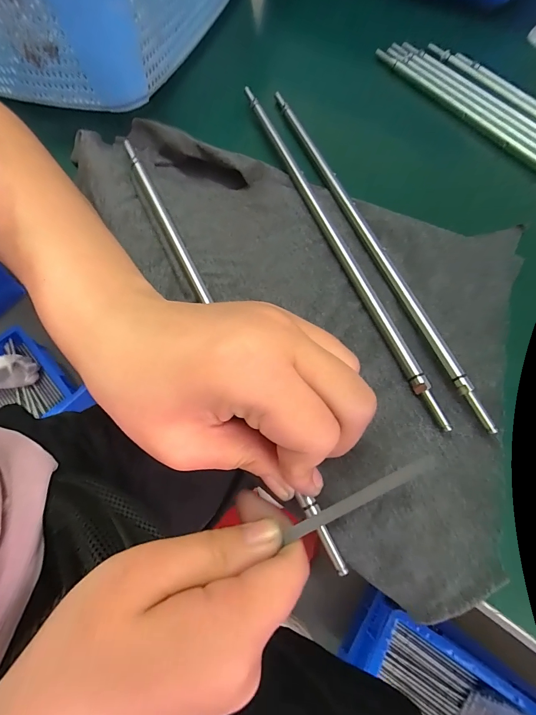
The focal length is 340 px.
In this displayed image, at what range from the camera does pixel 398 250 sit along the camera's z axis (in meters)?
0.197

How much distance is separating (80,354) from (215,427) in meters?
0.058

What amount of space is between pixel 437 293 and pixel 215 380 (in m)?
0.143

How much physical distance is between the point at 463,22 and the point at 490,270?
0.333 metres

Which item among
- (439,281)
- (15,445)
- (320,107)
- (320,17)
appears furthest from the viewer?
(320,107)

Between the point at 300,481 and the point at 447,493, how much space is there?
6.5 centimetres

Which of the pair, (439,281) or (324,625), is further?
(324,625)

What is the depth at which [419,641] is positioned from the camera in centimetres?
56.3

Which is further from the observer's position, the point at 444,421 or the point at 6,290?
the point at 6,290

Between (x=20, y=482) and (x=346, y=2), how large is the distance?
552 mm

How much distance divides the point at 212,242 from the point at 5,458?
232mm

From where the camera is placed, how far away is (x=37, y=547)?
0.238m

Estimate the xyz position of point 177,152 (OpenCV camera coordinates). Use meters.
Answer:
(-0.060, -0.137, 0.227)

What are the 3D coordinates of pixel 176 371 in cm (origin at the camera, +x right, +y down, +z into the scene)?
(-3.0, 0.5, 11.2)

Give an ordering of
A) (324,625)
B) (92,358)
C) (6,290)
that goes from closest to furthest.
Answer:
1. (92,358)
2. (324,625)
3. (6,290)

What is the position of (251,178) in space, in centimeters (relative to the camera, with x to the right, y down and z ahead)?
(-1.0, -11.3, 21.6)

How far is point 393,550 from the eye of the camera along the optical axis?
0.447ft

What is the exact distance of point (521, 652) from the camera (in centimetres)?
59.7

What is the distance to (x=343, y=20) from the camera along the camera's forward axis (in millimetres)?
375

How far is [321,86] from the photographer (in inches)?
17.19

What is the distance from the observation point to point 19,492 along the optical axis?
0.252 metres

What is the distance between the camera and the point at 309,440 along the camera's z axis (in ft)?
0.365

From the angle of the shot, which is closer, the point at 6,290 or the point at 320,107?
the point at 320,107
